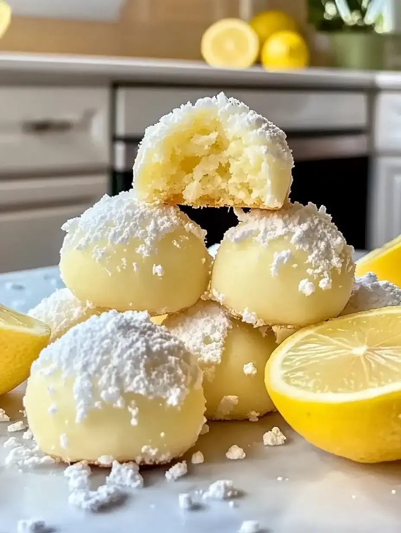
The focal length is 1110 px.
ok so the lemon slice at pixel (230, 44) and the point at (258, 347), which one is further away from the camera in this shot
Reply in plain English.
Looks like the lemon slice at pixel (230, 44).
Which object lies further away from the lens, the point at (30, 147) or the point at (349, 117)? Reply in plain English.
My answer is the point at (349, 117).
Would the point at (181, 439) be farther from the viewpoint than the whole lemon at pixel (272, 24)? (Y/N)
N.
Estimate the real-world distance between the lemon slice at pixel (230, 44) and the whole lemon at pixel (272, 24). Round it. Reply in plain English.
~8 centimetres
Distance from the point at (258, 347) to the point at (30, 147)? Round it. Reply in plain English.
I get 42 centimetres.
